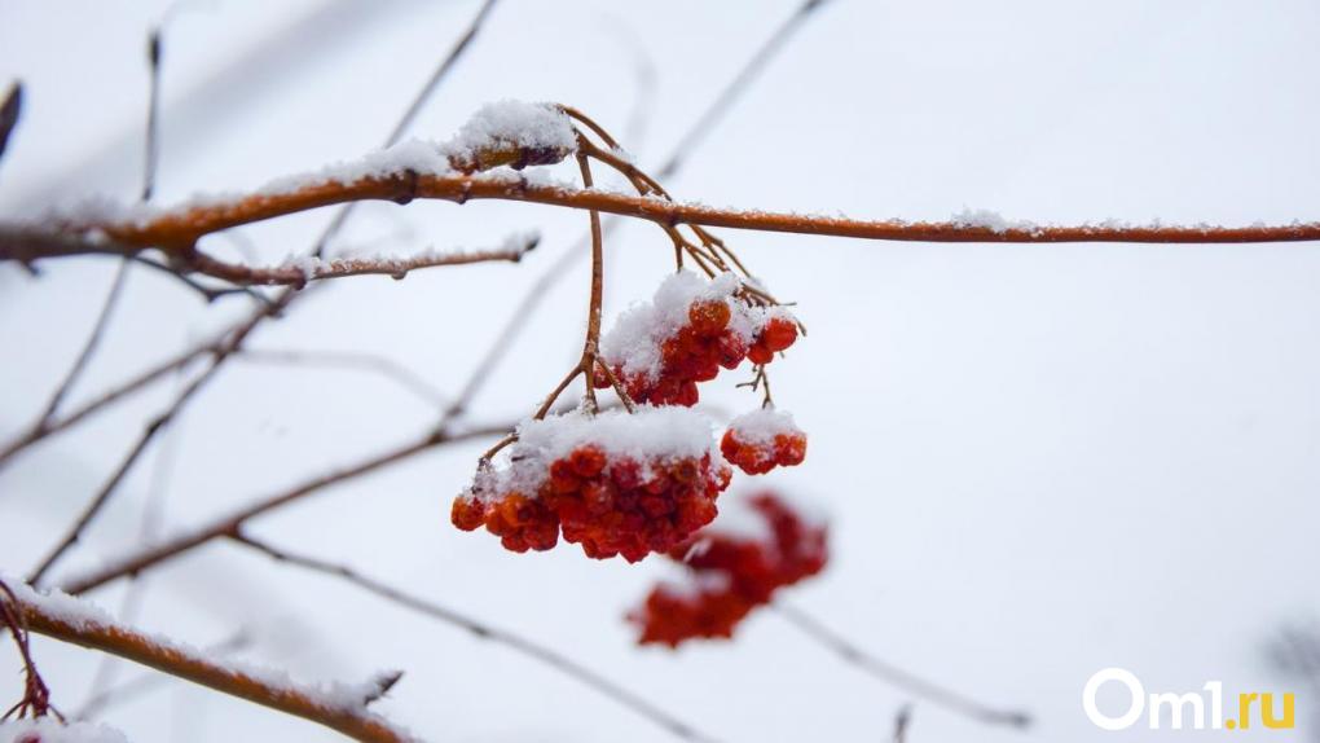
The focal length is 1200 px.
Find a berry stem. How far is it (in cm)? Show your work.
Position in the image: (597, 288)
Opposite edges: (586, 122), (594, 412)
Apparent span = sqrt((594 - 586)^2 + (412 - 122)^2) = 290 px
Physical span: about 7.9 cm
Depth = focal length * physical span / apparent span = 1200 * 7.9 / 290 = 32.7 cm
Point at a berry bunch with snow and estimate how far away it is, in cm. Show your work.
Position in the image: (599, 483)
Opposite edges: (454, 504), (726, 465)
Apparent span = sqrt((726 - 454)^2 + (504 - 465)^2) = 275 px
Physical span: about 7.6 cm
Depth = focal length * physical span / apparent span = 1200 * 7.6 / 275 = 33.2 cm
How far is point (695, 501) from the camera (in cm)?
33.4
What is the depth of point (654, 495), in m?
0.332
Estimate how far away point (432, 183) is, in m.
0.270
